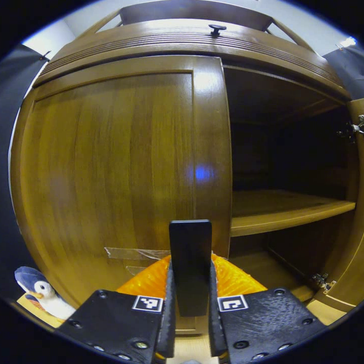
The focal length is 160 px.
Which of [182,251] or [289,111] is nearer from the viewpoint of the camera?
[182,251]

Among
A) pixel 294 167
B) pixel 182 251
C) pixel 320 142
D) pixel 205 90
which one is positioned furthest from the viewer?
pixel 294 167

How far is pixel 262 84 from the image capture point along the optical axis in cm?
18.1

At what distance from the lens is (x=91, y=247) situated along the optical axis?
139 mm

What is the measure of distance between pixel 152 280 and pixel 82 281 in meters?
0.13

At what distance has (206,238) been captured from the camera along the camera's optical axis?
0.10 metres

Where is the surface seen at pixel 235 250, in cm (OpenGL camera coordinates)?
(19.9, -29.8, -53.9)

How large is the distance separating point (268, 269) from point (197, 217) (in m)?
0.45

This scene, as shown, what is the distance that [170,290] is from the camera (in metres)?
0.08

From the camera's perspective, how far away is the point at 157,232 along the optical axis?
14.0 centimetres

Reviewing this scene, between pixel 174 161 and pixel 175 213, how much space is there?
0.05 meters

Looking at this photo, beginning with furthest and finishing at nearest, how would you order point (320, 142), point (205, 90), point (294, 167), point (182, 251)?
1. point (294, 167)
2. point (320, 142)
3. point (205, 90)
4. point (182, 251)

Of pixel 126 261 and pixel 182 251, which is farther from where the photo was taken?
pixel 126 261

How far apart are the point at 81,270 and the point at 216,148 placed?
212 millimetres

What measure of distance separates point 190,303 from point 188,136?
6.65 inches

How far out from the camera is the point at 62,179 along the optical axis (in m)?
0.13

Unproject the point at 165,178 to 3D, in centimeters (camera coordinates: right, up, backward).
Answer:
(-1.4, 0.3, -13.7)

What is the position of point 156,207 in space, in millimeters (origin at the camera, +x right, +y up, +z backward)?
(-22, -25, -138)

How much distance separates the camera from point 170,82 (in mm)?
132

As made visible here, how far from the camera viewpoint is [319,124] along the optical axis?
0.802ft

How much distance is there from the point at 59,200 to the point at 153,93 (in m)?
0.15

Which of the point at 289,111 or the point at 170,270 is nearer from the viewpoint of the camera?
the point at 170,270

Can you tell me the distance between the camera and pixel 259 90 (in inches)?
8.11
